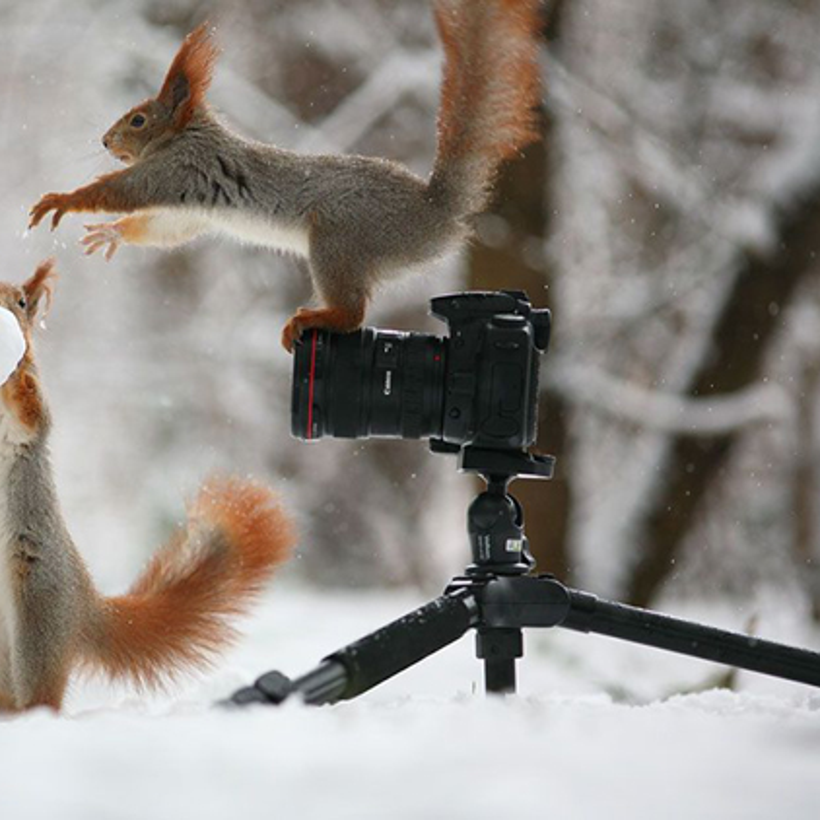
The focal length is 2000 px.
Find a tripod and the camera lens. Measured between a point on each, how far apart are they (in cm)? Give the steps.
Tripod: pixel (515, 611), depth ≈ 132.5 cm
Camera lens: pixel (368, 385), depth ≈ 129.8 cm
Difference in the image plane ≈ 17.9 cm
Depth difference = 132.5 - 129.8 = 2.7 cm
Straight-line distance = √(difference in the image plane² + depth difference²) = √(17.9² + 2.7²) = 18.1 cm
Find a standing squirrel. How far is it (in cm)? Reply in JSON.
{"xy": [41, 562], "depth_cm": 129.0}
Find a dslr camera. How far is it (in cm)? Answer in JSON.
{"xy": [428, 377], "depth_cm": 131.1}
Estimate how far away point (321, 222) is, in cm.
130.1
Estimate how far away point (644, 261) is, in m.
1.896
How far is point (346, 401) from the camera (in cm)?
129.9
